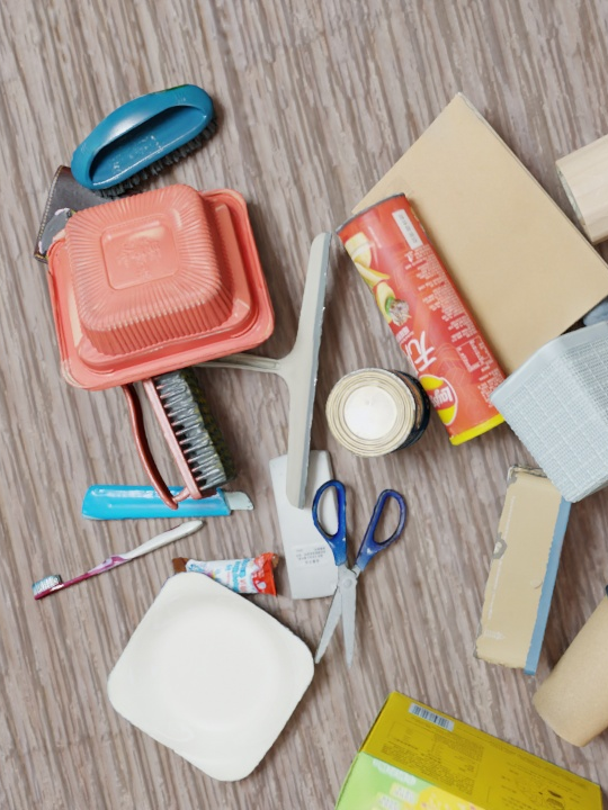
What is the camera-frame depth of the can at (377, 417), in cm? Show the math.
Edges: (325, 412), (430, 412)
Actual span across the view: about 9.0 cm
Apparent span = 430 - 325 = 105 px
Focal length: about 1030 px
Depth = focal length * actual span / apparent span = 1030 * 9.0 / 105 = 88.3 cm
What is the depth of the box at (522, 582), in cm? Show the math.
Edges: (542, 472), (502, 666)
Actual span across the view: about 17.0 cm
Apparent span = sqrt((542 - 502)^2 + (666 - 472)^2) = 198 px
Depth = focal length * actual span / apparent span = 1030 * 17.0 / 198 = 88.4 cm
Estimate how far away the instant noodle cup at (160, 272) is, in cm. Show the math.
Edges: (53, 318), (261, 263)
Actual span across the view: about 18.3 cm
Apparent span = sqrt((261 - 53)^2 + (318 - 263)^2) = 215 px
Depth = focal length * actual span / apparent span = 1030 * 18.3 / 215 = 87.7 cm
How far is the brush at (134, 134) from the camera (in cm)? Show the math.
Edges: (75, 179), (209, 96)
Actual span across the view: about 14.3 cm
Apparent span = sqrt((209 - 75)^2 + (179 - 96)^2) = 158 px
Depth = focal length * actual span / apparent span = 1030 * 14.3 / 158 = 93.2 cm
